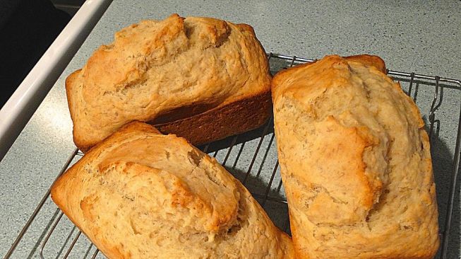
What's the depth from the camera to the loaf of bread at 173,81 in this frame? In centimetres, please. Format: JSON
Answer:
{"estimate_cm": 54.6}
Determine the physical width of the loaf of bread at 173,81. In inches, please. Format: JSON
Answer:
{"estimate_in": 3.3}
